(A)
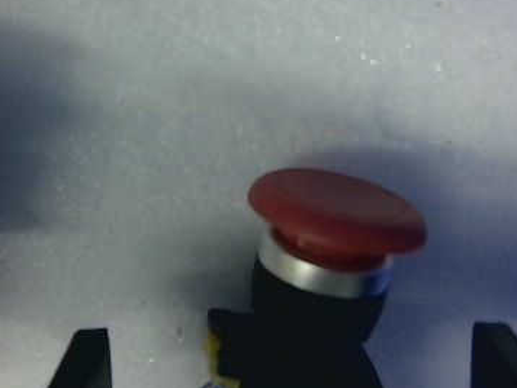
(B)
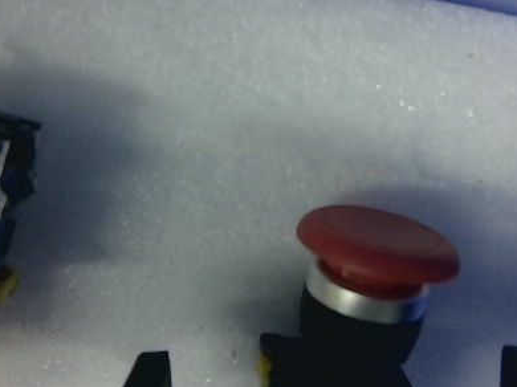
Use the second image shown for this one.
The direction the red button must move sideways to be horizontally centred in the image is left.
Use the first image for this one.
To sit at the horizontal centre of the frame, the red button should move left.
